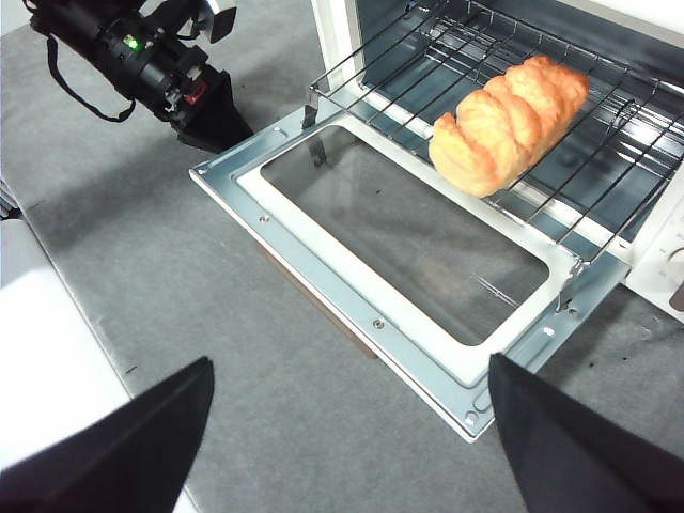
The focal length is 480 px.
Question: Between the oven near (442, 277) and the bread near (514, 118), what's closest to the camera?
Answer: The bread.

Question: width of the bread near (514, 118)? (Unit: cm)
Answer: 5.6 centimeters.

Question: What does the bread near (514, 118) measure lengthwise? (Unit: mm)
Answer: 102 millimeters.

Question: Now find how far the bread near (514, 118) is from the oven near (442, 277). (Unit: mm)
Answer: 132 millimeters.

